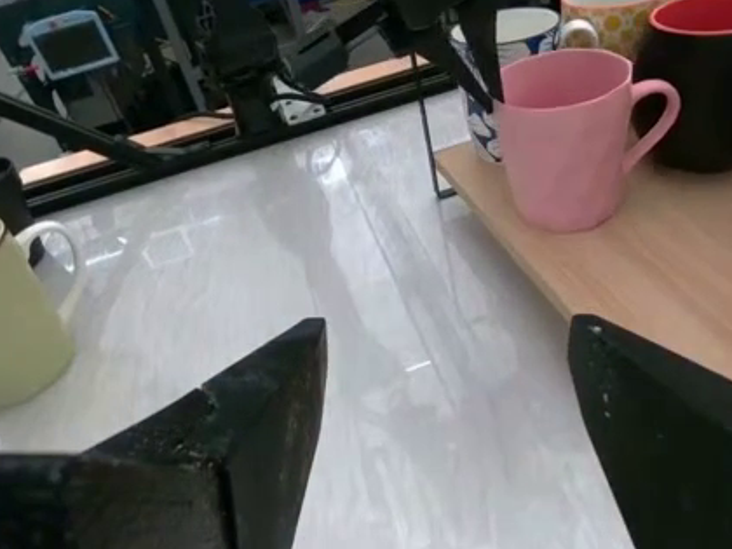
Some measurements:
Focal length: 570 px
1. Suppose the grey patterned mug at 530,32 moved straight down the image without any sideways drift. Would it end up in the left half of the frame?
No.
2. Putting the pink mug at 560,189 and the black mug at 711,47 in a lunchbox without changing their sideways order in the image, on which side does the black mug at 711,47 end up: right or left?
Right.
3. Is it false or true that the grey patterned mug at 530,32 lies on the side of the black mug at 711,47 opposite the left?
False.
